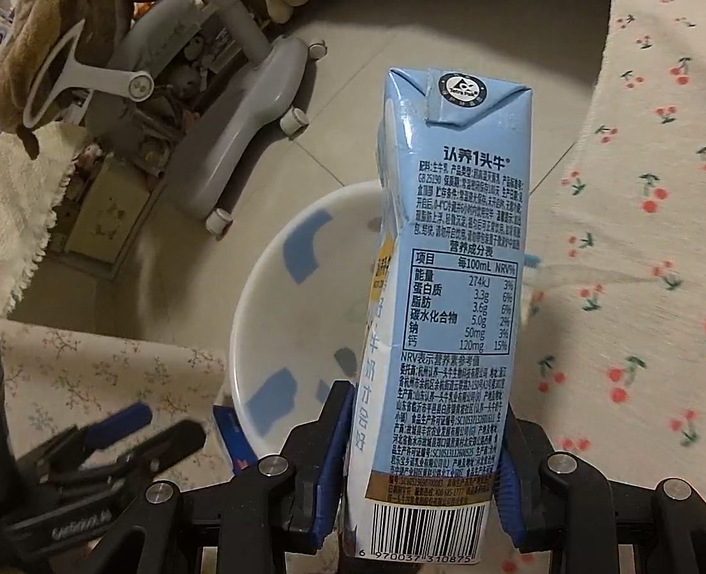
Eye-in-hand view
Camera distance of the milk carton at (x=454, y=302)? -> 7.5cm
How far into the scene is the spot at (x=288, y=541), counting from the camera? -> 6.4cm
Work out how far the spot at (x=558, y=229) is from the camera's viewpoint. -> 15.2cm
